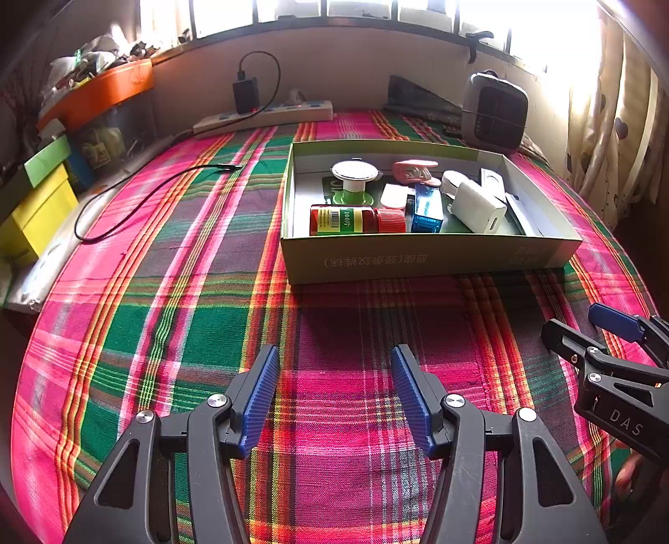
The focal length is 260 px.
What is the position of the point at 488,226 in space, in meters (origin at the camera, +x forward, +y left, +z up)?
(0.167, -0.118, 0.044)

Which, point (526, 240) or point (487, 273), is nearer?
point (526, 240)

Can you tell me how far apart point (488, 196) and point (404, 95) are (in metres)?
0.40

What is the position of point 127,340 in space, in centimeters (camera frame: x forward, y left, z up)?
(12.6, 13.4, -3.7)

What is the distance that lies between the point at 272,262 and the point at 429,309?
10.2 cm

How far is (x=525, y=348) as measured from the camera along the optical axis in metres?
0.12

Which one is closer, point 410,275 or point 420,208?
point 410,275

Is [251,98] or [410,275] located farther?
[251,98]

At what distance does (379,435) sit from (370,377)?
2.9 centimetres

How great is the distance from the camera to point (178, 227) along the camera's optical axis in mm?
196

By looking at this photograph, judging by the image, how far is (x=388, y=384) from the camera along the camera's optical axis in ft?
0.38

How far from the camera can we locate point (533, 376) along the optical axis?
0.11m

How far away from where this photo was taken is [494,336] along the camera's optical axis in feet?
0.42

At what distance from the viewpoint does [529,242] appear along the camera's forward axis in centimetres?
13.6

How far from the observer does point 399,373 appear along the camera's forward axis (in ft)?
0.34

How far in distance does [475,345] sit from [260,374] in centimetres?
11.3

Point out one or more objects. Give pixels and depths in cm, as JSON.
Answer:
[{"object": "plaid cloth", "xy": [175, 317], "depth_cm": 13.8}]

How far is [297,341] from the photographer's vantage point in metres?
0.13
